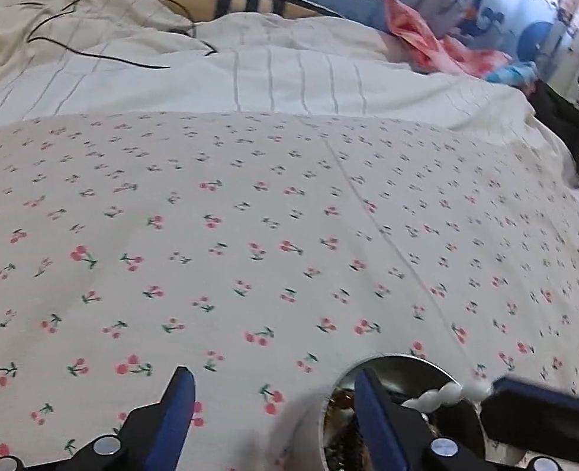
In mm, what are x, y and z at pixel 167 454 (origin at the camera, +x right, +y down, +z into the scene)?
(-31, 56, 78)

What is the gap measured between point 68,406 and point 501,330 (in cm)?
31.0

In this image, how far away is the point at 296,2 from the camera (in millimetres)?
849

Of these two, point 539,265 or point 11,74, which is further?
point 11,74

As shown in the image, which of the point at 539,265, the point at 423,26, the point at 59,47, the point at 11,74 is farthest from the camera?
the point at 423,26

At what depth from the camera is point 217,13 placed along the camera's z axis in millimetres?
752

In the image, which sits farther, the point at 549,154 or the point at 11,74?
the point at 549,154

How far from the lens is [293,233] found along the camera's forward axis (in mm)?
296

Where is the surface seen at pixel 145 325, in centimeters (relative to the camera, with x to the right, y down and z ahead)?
(-8.3, 5.1, 19.4)

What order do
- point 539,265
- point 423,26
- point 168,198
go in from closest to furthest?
1. point 168,198
2. point 539,265
3. point 423,26

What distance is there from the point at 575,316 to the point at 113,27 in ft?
2.774

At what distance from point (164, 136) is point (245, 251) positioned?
18.0cm

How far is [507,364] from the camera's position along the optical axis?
0.763 feet

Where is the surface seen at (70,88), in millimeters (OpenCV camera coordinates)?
(-298, -216, 414)

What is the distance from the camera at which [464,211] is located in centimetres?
38.7

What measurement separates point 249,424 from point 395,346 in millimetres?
115

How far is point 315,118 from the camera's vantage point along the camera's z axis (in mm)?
476

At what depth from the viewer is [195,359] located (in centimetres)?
18.7

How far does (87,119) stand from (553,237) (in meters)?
0.606

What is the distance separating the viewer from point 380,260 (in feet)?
0.960

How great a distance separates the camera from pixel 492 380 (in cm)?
21.9

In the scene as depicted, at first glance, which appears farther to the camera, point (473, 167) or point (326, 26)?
point (326, 26)

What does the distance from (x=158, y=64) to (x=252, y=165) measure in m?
0.308
